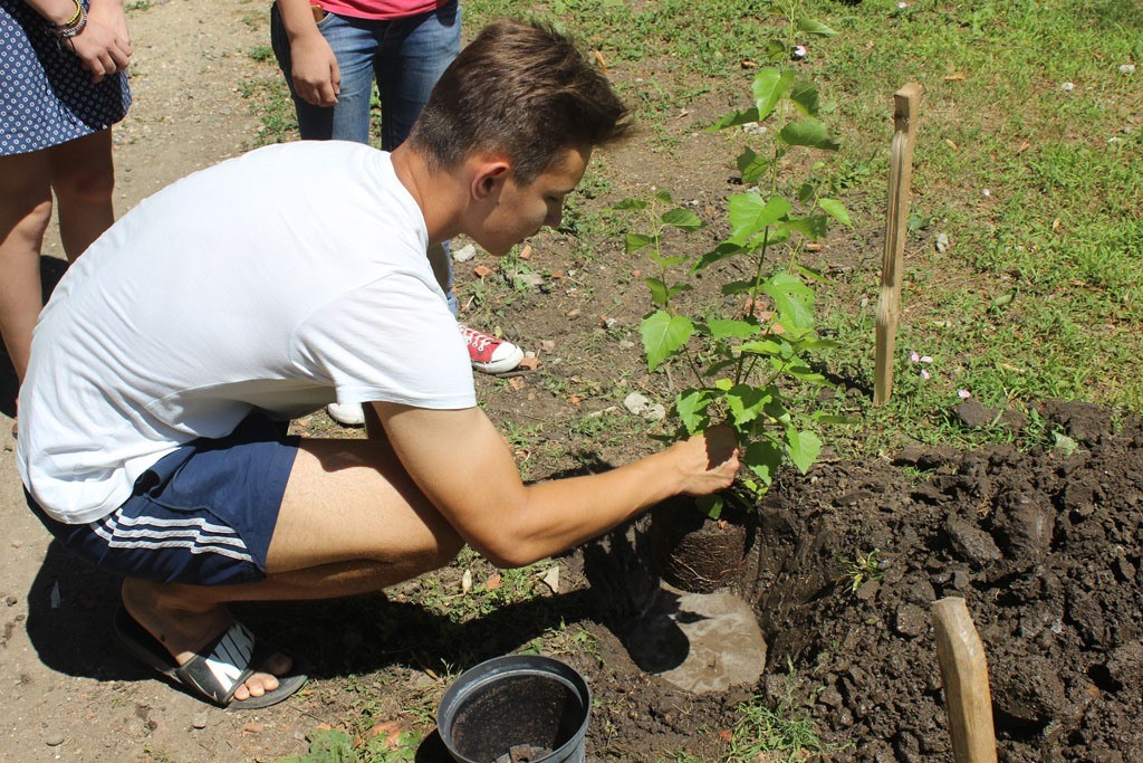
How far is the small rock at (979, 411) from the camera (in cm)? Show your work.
Opposite edges: (955, 404), (991, 423)
Actual span ≈ 12.9 cm
Span in the image = √((991 - 955)² + (423 - 404)²) = 41 px
Focal length ≈ 990 px
Depth = focal length × actual span / span in the image = 990 × 12.9 / 41 = 311.5 cm
